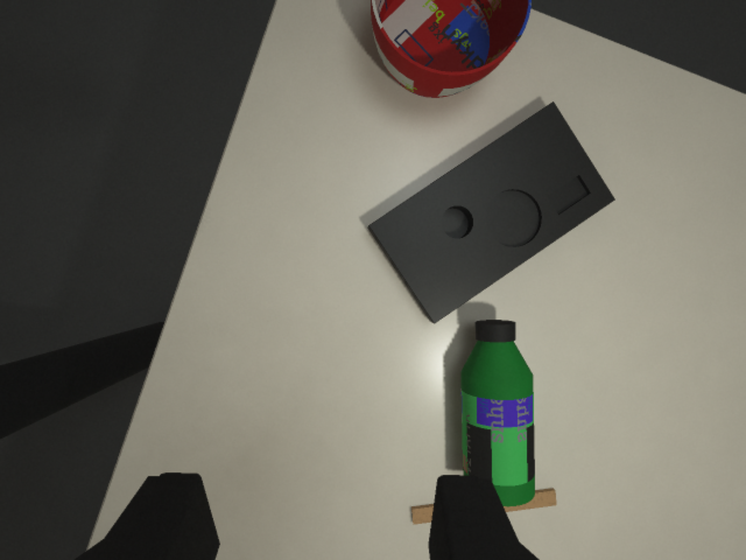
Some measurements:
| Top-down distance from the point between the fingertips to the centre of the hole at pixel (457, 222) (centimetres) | 12.9 |
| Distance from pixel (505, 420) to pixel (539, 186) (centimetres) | 18.1 |
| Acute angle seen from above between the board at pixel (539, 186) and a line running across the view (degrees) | 34 |
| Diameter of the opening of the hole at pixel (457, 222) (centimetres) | 2.6 |
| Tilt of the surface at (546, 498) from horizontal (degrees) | 1 |
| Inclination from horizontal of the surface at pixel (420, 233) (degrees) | 0 |
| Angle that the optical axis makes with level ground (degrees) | 87 |
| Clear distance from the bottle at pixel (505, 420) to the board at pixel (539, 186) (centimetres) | 1.6 |
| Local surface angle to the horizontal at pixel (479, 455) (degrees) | 49 |
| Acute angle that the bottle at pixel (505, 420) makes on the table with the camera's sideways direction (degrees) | 88 |
